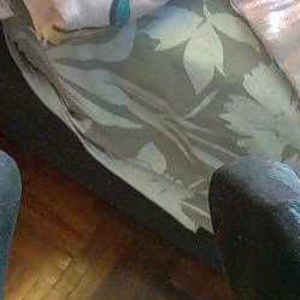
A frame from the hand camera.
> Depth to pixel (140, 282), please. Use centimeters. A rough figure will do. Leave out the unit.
66
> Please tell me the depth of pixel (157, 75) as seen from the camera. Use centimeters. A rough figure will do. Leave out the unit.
38
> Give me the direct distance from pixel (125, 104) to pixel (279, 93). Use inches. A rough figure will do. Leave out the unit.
6
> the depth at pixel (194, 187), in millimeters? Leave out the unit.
481
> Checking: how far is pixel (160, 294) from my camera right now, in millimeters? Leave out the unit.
660
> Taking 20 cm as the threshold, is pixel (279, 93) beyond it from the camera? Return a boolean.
true
